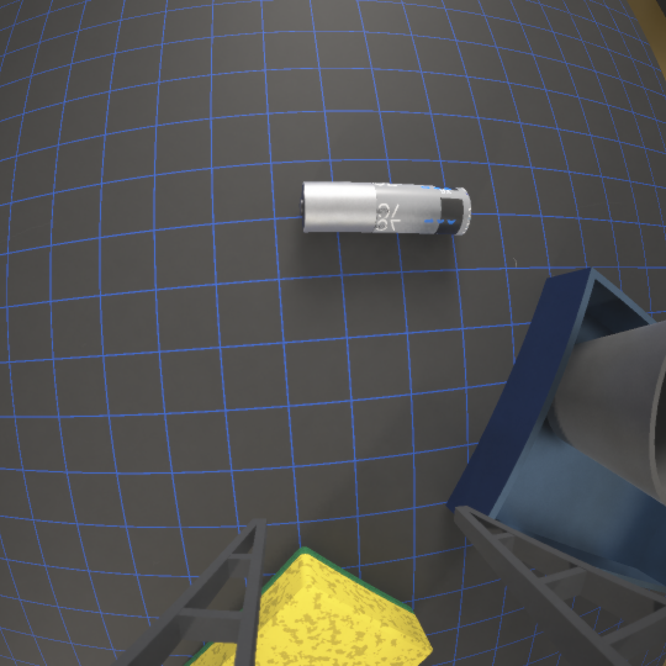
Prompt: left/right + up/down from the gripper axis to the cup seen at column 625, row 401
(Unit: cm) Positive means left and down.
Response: -9.1, -4.0

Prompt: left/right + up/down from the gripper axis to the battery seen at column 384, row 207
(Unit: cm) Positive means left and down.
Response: -1.3, -11.2

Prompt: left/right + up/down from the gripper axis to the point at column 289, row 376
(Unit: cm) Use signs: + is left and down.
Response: +2.5, -4.4

